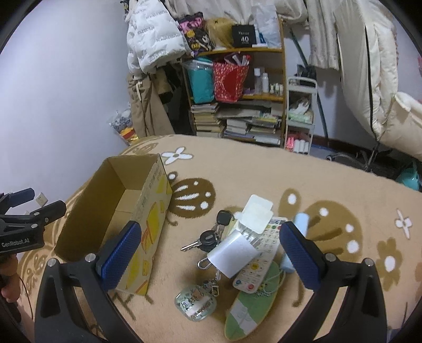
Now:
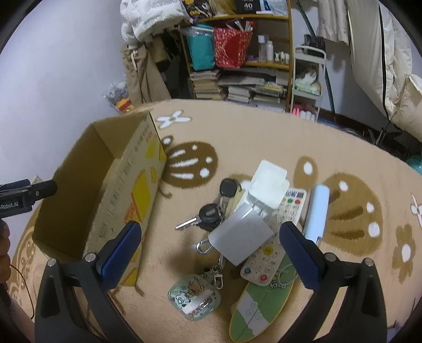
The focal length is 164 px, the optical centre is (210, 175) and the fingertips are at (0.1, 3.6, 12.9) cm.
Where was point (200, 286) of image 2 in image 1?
[200, 293]
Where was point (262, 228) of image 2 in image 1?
[249, 248]
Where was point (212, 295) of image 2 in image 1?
[210, 300]
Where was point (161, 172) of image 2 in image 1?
[168, 204]
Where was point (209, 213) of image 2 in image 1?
[208, 238]
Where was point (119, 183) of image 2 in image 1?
[138, 213]
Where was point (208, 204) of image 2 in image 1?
[207, 231]
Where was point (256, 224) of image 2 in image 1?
[244, 246]
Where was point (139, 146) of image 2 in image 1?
[152, 183]
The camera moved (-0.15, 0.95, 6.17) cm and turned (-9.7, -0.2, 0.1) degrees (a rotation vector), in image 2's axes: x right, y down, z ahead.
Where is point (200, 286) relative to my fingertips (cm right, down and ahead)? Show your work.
Same point in image 1: (200, 293)
Lens distortion: too large to triangulate
Estimated depth ≈ 15.3 cm
Right of the camera ≈ -1.1 cm
Down from the camera ≈ 12.6 cm
From the fingertips = (right, down, depth) - fingertips = (-1.1, 12.6, 15.3) - (0.1, 3.6, 12.9) = (-1.2, 9.0, 2.4) cm
Between the fingers? no
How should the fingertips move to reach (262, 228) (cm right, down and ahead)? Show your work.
Same point in image 1: (249, 248)
Lens distortion: small
Corrected for the turn = (249, 248) rotated by (9.7, 0.2, -0.1) degrees = (247, 217)
Parallax in x = 247 - 262 = -15 px
Pixels from centre = 247 - 210 = 37 px
Depth = (focal length × move right - pixels from centre × move ahead) / parallax = (164 × (-0.15) - 37 × 6.17) / (-15) = (-24.6 - 228.29) / (-15) = -252.89 / (-15) = 16.9 cm
Right of the camera ≈ 5.8 cm
Down from the camera ≈ 5.9 cm
From the fingertips = (right, down, depth) - fingertips = (5.8, 5.9, 16.9) - (0.1, 3.6, 12.9) = (5.7, 2.3, 4.0) cm
Between the fingers? no
